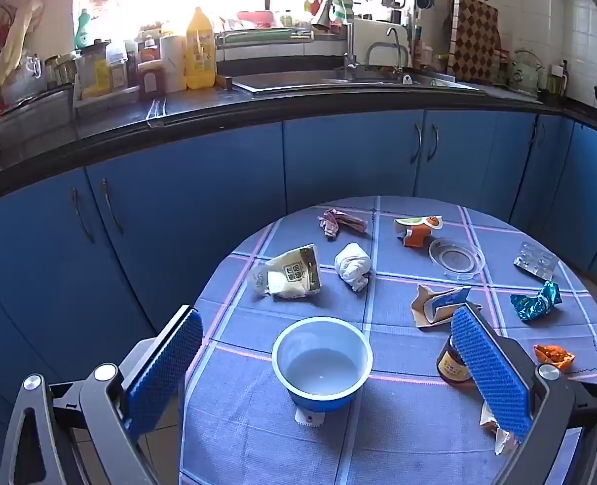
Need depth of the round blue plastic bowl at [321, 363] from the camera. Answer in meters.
0.292 meters.
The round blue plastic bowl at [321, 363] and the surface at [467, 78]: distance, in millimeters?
1439 millimeters.
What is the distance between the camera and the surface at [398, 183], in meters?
0.746 meters.
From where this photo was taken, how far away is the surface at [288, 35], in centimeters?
77.1 centimeters.
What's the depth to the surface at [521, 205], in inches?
46.9 inches.
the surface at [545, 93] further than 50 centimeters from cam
Yes.
